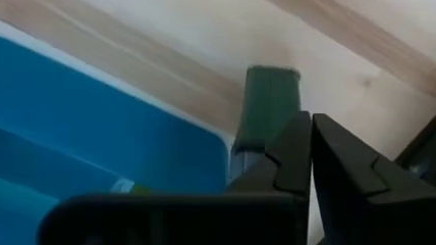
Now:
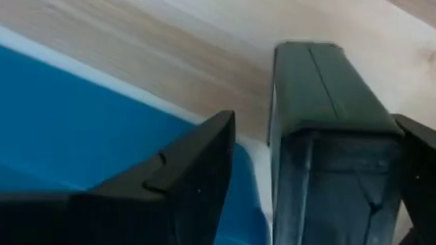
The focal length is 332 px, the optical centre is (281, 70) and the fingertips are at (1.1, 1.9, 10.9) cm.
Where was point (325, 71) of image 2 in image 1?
[275, 95]
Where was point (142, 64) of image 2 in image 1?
[146, 74]
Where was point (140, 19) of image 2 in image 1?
[144, 42]
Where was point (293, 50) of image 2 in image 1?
[259, 75]
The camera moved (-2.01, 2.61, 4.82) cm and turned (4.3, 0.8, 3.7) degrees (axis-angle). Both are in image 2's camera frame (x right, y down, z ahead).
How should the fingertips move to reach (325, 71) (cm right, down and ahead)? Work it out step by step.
In image 1: (275, 95)
Lens distortion: small
Corrected for the turn = (275, 95) rotated by (-4.3, -0.8, -3.7) degrees = (273, 121)
Disparity in x = 273 - 325 = -52 px
Pixels from centre = 273 - 281 = -8 px
Depth = (focal length × move right - pixels from centre × move ahead) / disparity = (332 × (-2.01) - (-8) × 4.82) / (-52) = (-667.32 - (-38.56)) / (-52) = -628.76 / (-52) = 12.1 cm
Right of the camera = (x - centre x) × depth / focal length = (325 - 281) × 12.1 / 332 = 1.6 cm
Down from the camera = (y - centre y) × depth / focal length = (71 - 70) × 12.1 / 332 = 0.0 cm
From the fingertips = (right, down, depth) - fingertips = (1.6, 0.0, 12.1) - (1.1, 1.9, 10.9) = (0.5, -1.9, 1.2) cm
If I closed now, would that point be between the fingertips? no
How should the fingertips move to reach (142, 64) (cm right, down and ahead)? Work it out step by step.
In image 1: (146, 74)
Lens distortion: small
Corrected for the turn = (146, 74) rotated by (-4.3, -0.8, -3.7) degrees = (141, 108)
Disparity in y = 108 - 64 = 44 px
Pixels from centre = 108 - 70 = 38 px
Depth = (focal length × move down - pixels from centre × move ahead) / disparity = (332 × 2.61 - 38 × 4.82) / 44 = (866.52 - 183.16) / 44 = 683.36 / 44 = 15.5 cm
Right of the camera = (x - centre x) × depth / focal length = (142 - 281) × 15.5 / 332 = -6.5 cm
Down from the camera = (y - centre y) × depth / focal length = (64 - 70) × 15.5 / 332 = -0.3 cm
From the fingertips = (right, down, depth) - fingertips = (-6.5, -0.3, 15.5) - (1.1, 1.9, 10.9) = (-7.6, -2.2, 4.6) cm
If I closed now, would that point be between the fingertips? no
